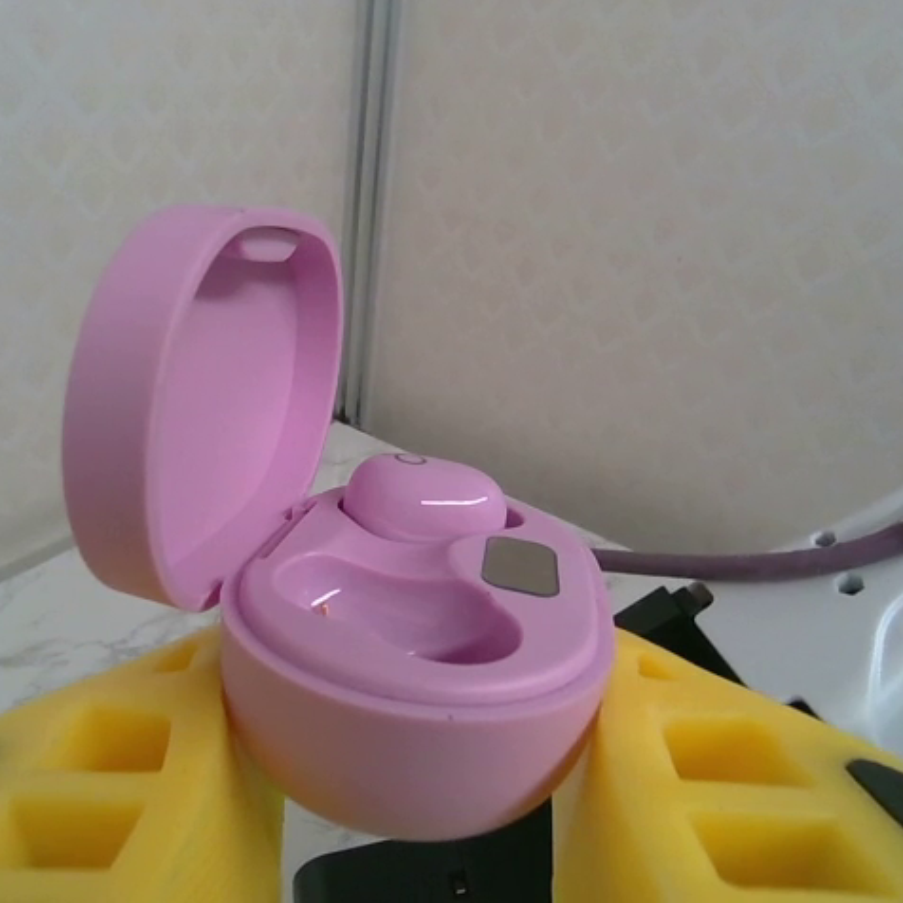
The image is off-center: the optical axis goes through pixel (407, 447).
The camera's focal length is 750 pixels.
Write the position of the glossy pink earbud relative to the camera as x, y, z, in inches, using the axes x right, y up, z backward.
(0.0, -0.2, -3.7)
